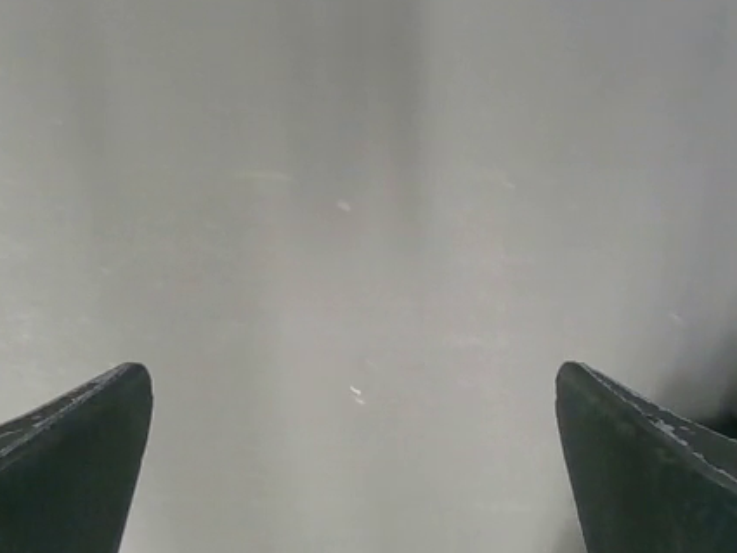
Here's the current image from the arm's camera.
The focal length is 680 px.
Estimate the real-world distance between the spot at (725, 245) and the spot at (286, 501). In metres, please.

0.23 metres.

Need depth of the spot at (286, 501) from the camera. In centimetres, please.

32 centimetres.

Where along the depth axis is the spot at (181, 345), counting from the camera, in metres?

0.30 metres.

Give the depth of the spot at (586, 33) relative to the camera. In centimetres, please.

25 centimetres.

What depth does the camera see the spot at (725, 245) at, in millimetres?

280 millimetres.

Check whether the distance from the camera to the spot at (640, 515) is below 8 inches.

Yes.

